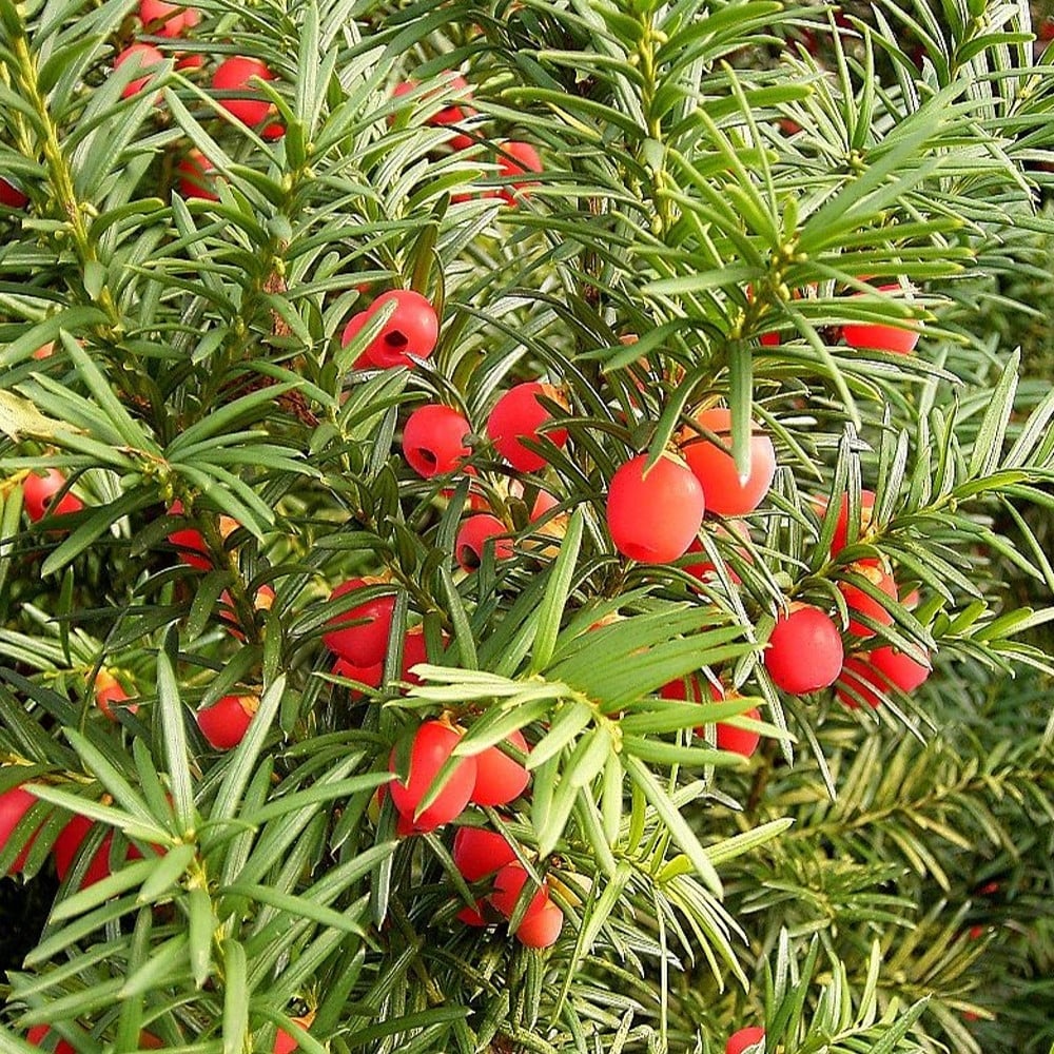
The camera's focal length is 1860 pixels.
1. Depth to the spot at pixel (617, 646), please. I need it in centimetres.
Roughly 19 cm from the viewpoint.
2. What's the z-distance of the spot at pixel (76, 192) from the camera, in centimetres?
It's about 20 cm away.
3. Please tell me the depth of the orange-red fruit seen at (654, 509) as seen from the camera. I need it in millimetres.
The depth is 194 mm.
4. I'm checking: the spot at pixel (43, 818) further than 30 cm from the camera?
no
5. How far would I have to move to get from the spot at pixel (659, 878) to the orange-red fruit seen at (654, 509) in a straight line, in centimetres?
Just about 6 cm.
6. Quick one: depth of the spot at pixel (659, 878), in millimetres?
It's about 228 mm away.
